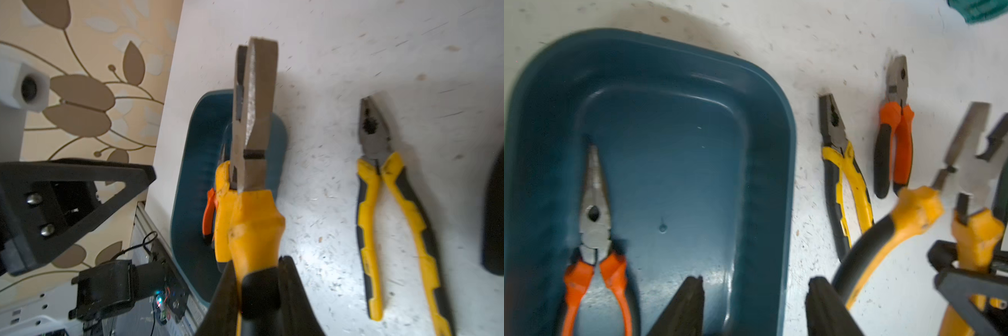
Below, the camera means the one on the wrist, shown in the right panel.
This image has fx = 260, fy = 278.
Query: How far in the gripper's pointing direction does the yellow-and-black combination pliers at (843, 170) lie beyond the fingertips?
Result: about 17.6 centimeters
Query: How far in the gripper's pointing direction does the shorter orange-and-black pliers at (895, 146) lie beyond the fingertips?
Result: about 21.7 centimeters
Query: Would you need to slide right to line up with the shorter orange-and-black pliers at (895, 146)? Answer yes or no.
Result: yes
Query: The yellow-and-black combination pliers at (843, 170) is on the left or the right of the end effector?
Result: right
